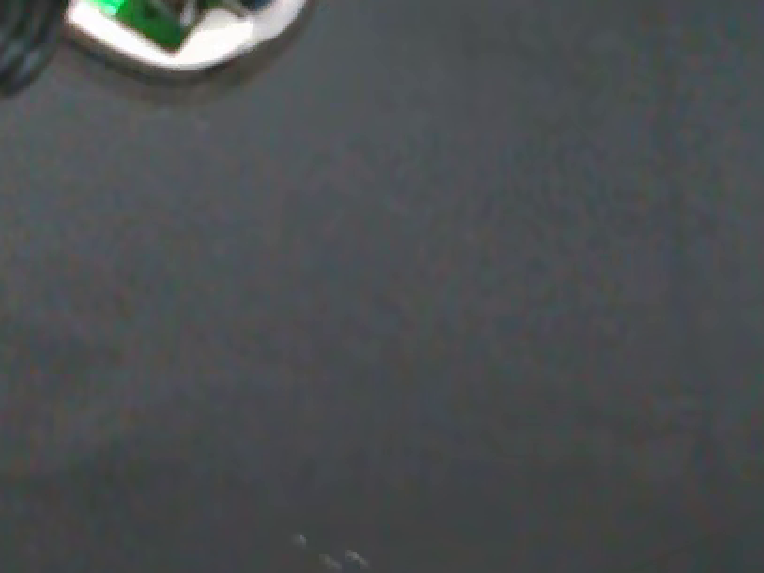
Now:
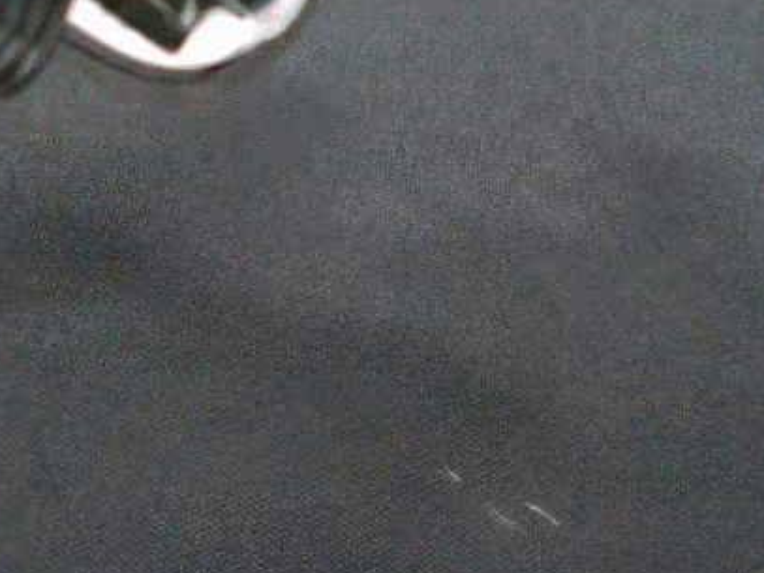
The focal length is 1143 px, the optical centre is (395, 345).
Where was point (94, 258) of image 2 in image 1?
[72, 413]
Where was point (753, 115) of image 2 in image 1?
[501, 280]
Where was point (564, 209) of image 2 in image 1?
[375, 355]
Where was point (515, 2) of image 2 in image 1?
[341, 212]
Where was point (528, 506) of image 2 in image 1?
[352, 553]
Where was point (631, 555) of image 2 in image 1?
out of view
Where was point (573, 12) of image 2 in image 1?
[380, 215]
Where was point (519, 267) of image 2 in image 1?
[346, 397]
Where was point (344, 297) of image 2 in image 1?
[233, 426]
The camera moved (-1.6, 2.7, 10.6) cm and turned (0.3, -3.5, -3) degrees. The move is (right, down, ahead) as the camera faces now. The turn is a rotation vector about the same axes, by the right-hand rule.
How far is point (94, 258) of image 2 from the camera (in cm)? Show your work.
Match in image 1: (72, 413)
Lens distortion: small
Corrected for the turn = (72, 413) rotated by (-0.3, 3.5, 3) degrees = (143, 403)
Shift in y = 403 − 258 = 145 px
Pixels from centre = 403 − 345 = 58 px
Depth = (focal length × move down − pixels from centre × move ahead) ÷ shift = (1143 × 2.7 − 58 × 10.6) ÷ 145 = (3086.1 − 614.8) ÷ 145 = 2471.3 ÷ 145 = 17.0 cm
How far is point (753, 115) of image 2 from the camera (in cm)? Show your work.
Match in image 1: (501, 280)
Lens distortion: small
Corrected for the turn = (501, 280) rotated by (-0.3, 3.5, 3) degrees = (575, 293)
Shift in x = 575 − 753 = -178 px
Pixels from centre = 575 − 395 = 180 px
Depth = (focal length × move right − pixels from centre × move ahead) ÷ shift = (1143 × (-1.6) − 180 × 10.6) ÷ (-178) = (-1828.8 − 1908) ÷ (-178) = -3736.8 ÷ (-178) = 21.0 cm
